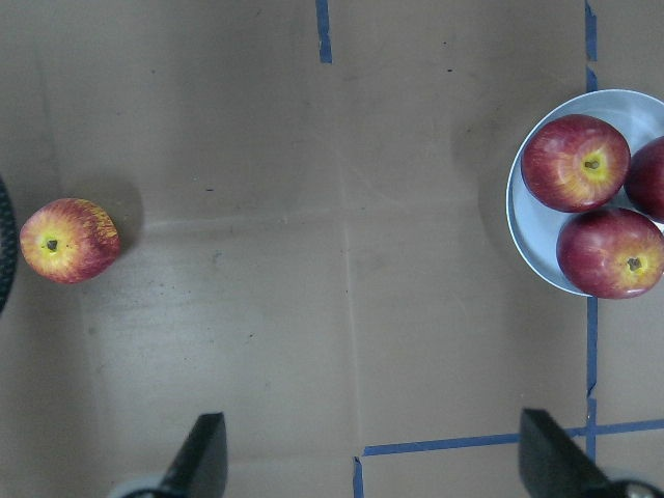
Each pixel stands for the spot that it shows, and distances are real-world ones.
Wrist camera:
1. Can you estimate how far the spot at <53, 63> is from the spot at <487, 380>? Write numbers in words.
forty-nine centimetres
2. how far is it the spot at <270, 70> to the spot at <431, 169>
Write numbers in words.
seventeen centimetres
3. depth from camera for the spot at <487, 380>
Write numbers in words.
forty-seven centimetres
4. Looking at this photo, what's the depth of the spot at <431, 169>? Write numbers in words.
forty-four centimetres
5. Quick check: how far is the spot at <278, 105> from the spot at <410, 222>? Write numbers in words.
sixteen centimetres
